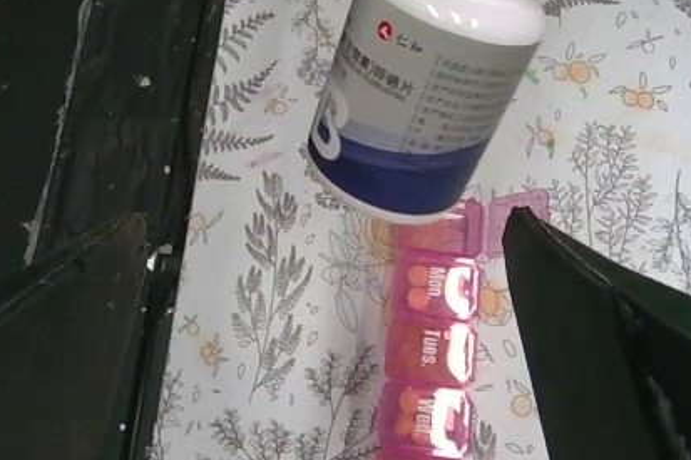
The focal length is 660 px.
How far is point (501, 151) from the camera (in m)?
0.338
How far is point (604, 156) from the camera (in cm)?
33.6
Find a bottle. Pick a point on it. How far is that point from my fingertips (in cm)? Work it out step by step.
Where the fingertips would meet: pixel (325, 230), depth ≈ 14.9 cm
Bottle: pixel (434, 56), depth ≈ 15.4 cm
Forward = object depth − fingertip depth = 15.4 − 14.9 = 0.5 cm
Right of the fingertips ≈ 2.5 cm
Down from the fingertips ≈ -4.0 cm
Total distance = √(forward² + right² + down²) = √(0.5² + 2.5² + (-4.0)²) = 4.7 cm
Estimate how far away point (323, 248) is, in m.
0.326
